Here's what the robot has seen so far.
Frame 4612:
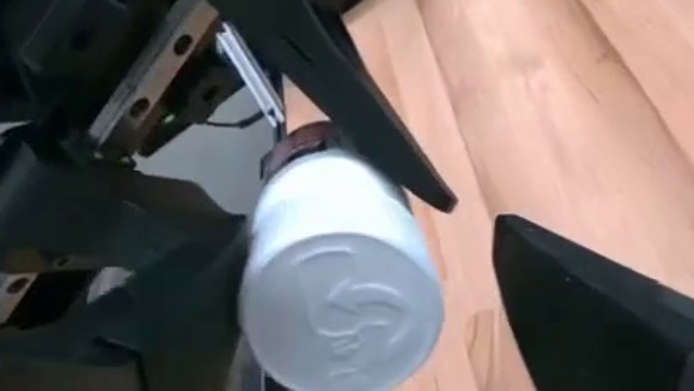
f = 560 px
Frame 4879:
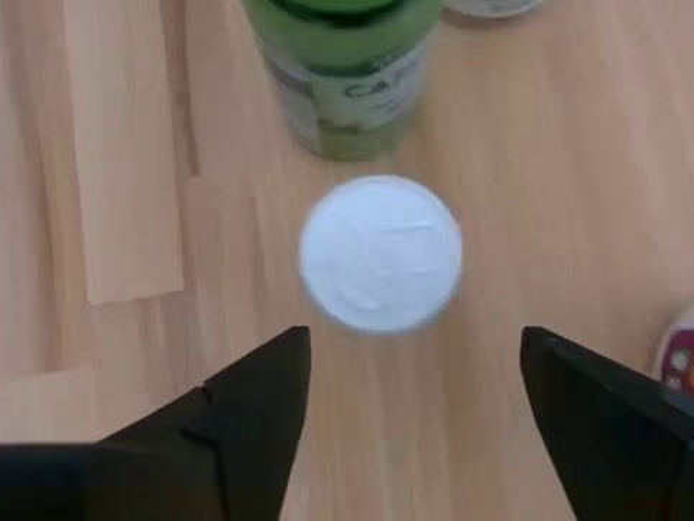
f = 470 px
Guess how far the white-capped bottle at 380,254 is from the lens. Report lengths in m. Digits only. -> 0.095
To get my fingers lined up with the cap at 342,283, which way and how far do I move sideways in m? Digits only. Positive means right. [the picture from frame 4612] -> -0.008
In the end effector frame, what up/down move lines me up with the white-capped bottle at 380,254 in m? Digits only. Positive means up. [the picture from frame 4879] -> 0.024
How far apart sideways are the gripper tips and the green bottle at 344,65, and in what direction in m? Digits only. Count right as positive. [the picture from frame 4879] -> -0.018
